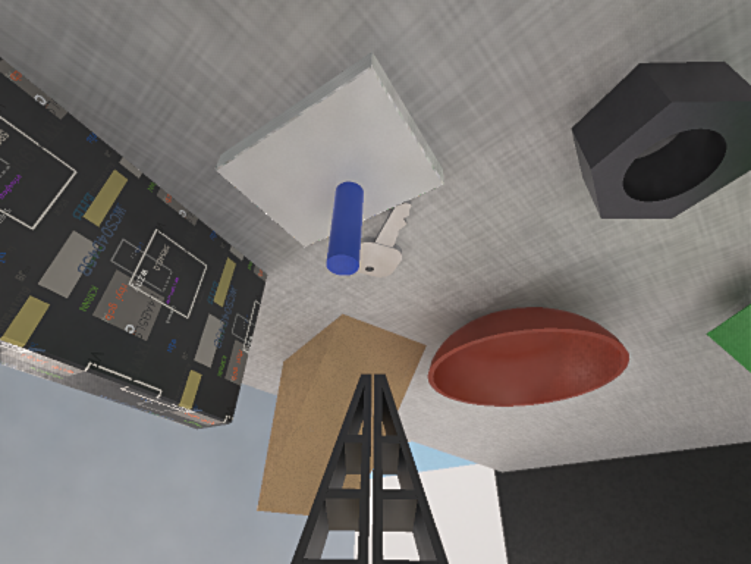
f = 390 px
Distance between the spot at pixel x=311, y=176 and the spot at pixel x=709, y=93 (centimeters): 10.8 cm
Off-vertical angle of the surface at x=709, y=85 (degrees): 0 deg
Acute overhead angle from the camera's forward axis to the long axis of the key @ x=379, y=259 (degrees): 20 deg
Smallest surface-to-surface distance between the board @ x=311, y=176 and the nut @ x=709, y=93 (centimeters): 4.1 cm
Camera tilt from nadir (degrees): 54 deg
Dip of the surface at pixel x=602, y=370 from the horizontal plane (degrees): 67 deg
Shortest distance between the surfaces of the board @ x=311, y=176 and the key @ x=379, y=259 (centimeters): 0.4 cm
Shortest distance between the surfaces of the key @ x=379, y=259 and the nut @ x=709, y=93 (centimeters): 5.6 cm
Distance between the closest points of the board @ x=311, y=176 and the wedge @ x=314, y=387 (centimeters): 6.5 cm
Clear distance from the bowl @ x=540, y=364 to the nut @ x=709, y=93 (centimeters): 5.9 cm
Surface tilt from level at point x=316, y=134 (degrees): 0 deg
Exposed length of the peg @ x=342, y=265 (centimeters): 3.2 cm
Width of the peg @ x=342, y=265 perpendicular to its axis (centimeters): 1.0 cm
